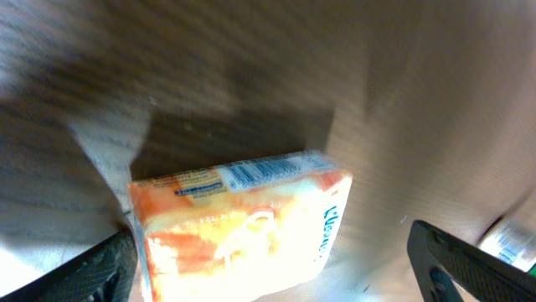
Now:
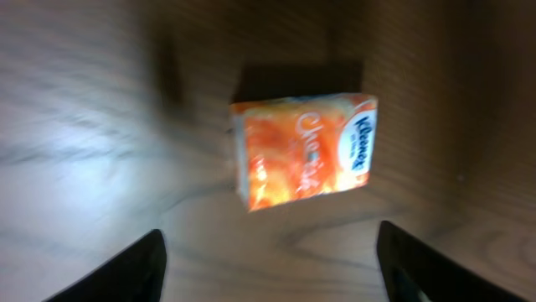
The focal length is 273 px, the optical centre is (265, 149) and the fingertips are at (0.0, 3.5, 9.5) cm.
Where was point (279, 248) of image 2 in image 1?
out of view
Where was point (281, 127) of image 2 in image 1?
[214, 239]
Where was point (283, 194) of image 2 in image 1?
out of view
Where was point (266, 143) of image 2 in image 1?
[188, 268]
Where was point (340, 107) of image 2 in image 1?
[304, 196]
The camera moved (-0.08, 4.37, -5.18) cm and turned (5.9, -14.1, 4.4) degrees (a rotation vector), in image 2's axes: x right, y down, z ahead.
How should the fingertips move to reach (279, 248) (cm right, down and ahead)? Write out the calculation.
Same point in image 1: out of view, so can't triangulate
Depth ≈ 19.4 cm
Right of the camera = (x - centre x) * depth / focal length = (279 - 265) * 19.4 / 273 = 1.0 cm
Down from the camera = (y - centre y) * depth / focal length = (248 - 149) * 19.4 / 273 = 7.0 cm
From the fingertips = (right, down, depth) - fingertips = (1.0, 7.0, 19.4) - (0.0, 3.5, 9.5) = (1.0, 3.5, 9.9) cm
Would the fingertips close on that exact spot? no
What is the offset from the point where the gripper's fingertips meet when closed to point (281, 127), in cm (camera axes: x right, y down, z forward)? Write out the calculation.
Same point in image 1: (214, 239)
Lens distortion: small
Without the rotation = (214, 239) rotated by (-5.9, 14.1, -4.4) degrees = (289, 271)
Parallax in y = 271 - 127 = 144 px
Pixels from centre = 271 - 149 = 122 px
Depth = (focal length * move down - pixels from centre * move ahead) / parallax = (273 * 4.37 - 122 * (-5.18)) / 144 = (1193.01 - (-631.96)) / 144 = 1824.97 / 144 = 12.7 cm
Right of the camera = (x - centre x) * depth / focal length = (281 - 265) * 12.7 / 273 = 0.7 cm
Down from the camera = (y - centre y) * depth / focal length = (127 - 149) * 12.7 / 273 = -1.0 cm
From the fingertips = (right, down, depth) - fingertips = (0.7, -1.0, 12.7) - (0.0, 3.5, 9.5) = (0.7, -4.5, 3.2) cm
Would the fingertips close on that exact spot? no
